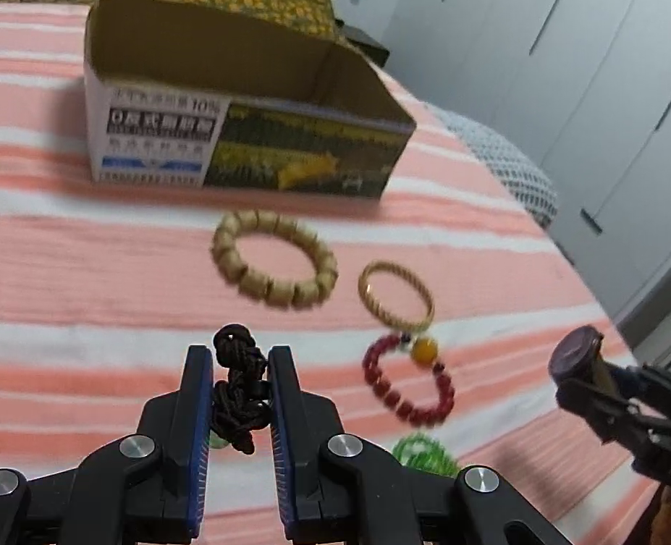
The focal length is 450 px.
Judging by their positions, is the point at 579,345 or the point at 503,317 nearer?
the point at 579,345

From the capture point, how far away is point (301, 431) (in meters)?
0.083

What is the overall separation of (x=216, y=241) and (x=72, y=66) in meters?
0.301

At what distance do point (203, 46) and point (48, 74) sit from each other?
0.561 feet

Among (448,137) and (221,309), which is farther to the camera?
(448,137)

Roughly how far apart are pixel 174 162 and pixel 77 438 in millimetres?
210

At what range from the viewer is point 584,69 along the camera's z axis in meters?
1.716

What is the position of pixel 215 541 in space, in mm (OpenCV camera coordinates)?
(-47, 122, 168)

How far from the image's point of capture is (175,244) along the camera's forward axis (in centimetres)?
28.0

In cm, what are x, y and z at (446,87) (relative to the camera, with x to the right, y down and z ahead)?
(70.8, -107.3, 244.9)

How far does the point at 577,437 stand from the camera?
331 millimetres

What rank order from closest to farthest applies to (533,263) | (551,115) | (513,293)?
(513,293) < (533,263) < (551,115)

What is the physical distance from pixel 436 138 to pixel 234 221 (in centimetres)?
46.5

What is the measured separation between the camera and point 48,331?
195mm

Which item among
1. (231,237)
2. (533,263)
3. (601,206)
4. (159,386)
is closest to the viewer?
(159,386)

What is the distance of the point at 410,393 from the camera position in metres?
0.286

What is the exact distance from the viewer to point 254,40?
0.444 m

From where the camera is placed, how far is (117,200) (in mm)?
282

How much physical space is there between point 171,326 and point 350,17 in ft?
9.678

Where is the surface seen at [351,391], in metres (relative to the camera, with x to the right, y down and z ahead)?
(0.011, 0.072, 0.264)

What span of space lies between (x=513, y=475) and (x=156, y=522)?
284mm

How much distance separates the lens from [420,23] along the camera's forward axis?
2.560m

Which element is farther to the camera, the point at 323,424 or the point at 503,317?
the point at 503,317
